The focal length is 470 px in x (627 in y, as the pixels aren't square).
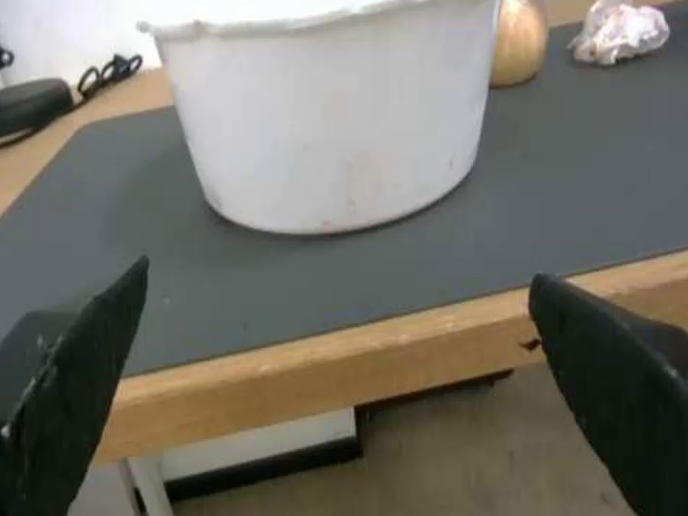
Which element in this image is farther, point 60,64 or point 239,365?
point 60,64

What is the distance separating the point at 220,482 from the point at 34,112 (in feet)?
2.543

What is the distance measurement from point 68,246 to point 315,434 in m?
0.910

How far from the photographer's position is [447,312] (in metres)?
0.202

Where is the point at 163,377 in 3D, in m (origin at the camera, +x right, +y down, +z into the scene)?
(-0.075, 0.037, 0.185)

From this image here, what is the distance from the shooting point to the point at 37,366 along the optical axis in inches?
2.93

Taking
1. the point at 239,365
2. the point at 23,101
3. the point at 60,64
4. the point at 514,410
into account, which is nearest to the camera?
the point at 239,365

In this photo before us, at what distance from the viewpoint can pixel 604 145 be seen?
0.306 metres

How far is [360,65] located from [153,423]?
0.145m

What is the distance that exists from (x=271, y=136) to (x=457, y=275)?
10.1 centimetres

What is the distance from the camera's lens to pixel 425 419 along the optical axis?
1213mm

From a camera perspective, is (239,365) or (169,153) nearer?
(239,365)

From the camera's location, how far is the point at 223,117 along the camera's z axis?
0.770 ft

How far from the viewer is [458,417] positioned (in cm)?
121.2

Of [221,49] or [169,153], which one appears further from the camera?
[169,153]

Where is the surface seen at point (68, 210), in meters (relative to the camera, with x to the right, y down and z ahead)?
(-0.196, -0.026, 0.313)

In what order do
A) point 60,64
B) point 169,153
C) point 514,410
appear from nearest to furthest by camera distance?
point 169,153, point 60,64, point 514,410

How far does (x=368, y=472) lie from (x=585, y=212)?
0.947 metres

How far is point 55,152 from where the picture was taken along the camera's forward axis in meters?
0.437

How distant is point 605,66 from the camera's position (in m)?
0.430

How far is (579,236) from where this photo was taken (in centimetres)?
23.2

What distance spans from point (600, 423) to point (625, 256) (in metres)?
0.141

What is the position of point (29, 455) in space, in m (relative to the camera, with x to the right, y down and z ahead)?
(-0.051, 0.024, 0.069)
